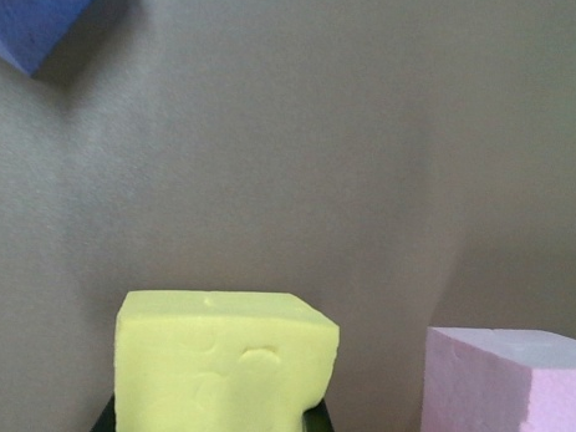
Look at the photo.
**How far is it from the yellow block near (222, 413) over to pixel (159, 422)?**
17 mm

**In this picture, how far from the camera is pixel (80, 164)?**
180 mm

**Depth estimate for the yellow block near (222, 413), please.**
126 mm

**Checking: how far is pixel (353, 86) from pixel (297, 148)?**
36 mm

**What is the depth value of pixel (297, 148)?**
201 mm

